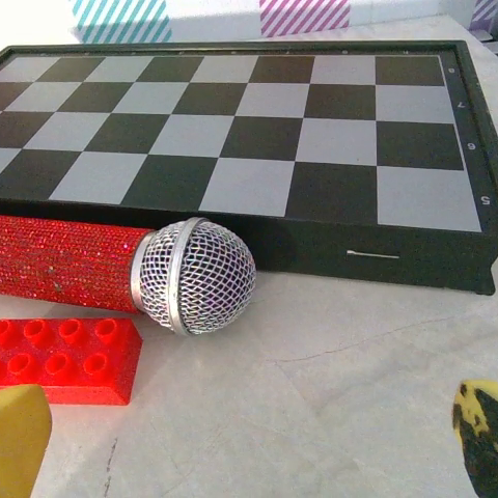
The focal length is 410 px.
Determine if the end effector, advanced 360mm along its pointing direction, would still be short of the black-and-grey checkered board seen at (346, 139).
no

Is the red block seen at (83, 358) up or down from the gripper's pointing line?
down

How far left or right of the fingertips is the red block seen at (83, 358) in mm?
left by 67

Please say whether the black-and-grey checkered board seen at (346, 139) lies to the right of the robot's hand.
yes

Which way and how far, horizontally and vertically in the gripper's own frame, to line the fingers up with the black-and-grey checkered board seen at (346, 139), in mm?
right by 52 / up by 30

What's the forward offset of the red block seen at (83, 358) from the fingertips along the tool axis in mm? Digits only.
62

